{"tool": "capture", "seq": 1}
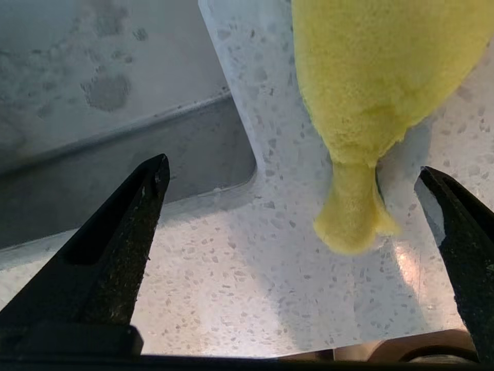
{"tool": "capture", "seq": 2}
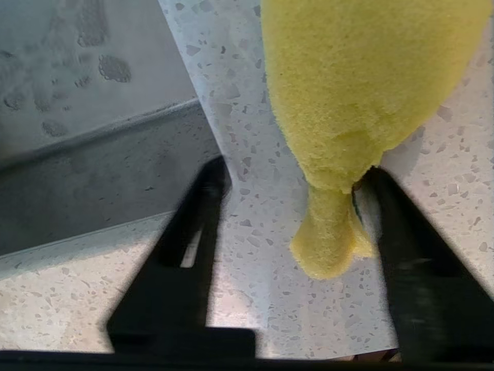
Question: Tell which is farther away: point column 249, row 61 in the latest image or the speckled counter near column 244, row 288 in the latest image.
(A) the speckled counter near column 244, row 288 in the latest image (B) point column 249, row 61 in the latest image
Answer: A

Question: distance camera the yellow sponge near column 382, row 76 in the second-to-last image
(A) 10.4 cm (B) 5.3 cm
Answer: A

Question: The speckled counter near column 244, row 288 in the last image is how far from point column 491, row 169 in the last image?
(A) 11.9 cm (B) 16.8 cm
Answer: A

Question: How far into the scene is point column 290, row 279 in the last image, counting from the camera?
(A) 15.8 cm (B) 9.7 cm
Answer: A

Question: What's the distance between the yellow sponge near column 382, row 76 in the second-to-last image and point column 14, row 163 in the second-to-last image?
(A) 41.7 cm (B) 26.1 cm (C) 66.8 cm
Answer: A

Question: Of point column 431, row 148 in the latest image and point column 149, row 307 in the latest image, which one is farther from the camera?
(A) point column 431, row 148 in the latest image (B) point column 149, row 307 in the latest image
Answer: A

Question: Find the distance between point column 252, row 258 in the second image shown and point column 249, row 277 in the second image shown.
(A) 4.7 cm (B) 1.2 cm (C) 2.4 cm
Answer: B

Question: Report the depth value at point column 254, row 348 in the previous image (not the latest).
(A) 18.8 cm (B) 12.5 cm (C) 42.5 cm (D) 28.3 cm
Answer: A

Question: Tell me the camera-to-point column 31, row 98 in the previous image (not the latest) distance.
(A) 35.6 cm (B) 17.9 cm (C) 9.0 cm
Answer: A

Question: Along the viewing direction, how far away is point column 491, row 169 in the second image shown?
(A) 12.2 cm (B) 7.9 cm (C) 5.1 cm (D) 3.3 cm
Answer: A

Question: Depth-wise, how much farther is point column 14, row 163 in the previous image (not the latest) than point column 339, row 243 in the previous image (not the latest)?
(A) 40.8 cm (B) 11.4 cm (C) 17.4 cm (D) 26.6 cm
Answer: D

